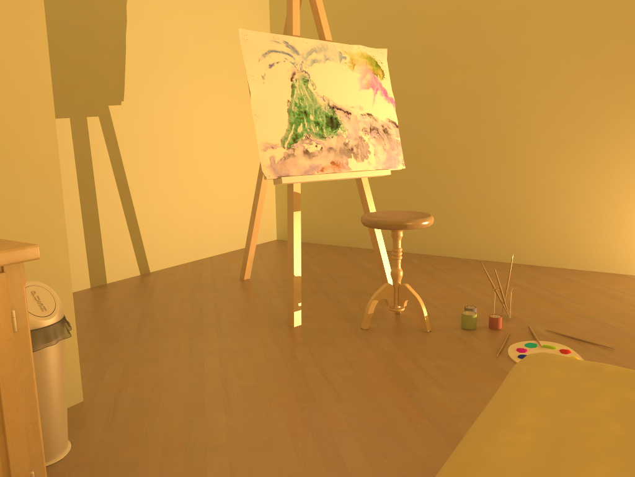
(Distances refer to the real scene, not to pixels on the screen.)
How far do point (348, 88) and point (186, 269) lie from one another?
1834 mm

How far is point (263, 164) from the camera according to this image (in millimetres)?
2609

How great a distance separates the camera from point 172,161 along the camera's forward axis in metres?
4.07

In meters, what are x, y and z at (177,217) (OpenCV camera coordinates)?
(-1.06, -0.16, 4.15)

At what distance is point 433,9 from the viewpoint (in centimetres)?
407

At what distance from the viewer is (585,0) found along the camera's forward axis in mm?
3532

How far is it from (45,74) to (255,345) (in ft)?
4.54

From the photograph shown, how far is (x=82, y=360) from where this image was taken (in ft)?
7.75

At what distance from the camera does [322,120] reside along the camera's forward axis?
2.89 m

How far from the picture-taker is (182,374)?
2204 mm

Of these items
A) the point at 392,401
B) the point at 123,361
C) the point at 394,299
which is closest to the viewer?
the point at 392,401

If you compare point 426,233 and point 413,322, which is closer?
point 413,322

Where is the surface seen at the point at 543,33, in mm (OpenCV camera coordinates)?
(1519, -1378, 3696)

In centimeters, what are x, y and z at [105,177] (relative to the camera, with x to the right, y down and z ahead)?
(-139, -40, 360)

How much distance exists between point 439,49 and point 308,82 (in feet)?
5.50

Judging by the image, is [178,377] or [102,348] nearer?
[178,377]

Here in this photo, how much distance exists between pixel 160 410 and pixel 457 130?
3.06 m

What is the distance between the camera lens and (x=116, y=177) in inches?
144

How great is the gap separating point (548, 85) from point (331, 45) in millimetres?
1663

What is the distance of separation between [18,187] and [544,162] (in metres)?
3.29

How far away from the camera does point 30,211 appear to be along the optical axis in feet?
5.80

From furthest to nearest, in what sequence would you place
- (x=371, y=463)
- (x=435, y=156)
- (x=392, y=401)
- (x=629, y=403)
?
1. (x=435, y=156)
2. (x=392, y=401)
3. (x=371, y=463)
4. (x=629, y=403)

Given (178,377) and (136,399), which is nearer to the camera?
(136,399)
